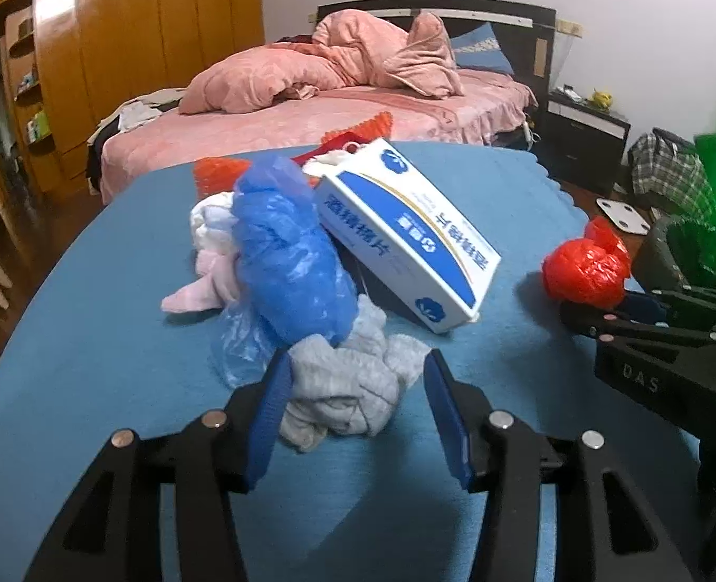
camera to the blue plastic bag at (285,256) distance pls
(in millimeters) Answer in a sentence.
The depth is 136 mm.
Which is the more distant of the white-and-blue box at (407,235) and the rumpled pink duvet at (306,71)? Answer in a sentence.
I'd go with the rumpled pink duvet.
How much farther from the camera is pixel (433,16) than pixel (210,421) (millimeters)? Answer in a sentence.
Pixel (433,16) sits 722 mm further back.
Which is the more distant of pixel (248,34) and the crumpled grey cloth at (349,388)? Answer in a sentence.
It's pixel (248,34).
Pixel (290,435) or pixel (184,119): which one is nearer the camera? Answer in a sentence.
That's pixel (290,435).
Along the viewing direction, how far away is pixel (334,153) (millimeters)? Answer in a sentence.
Pixel (334,153) sits about 213 mm away.
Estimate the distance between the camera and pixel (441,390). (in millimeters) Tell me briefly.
About 93 mm from the camera.
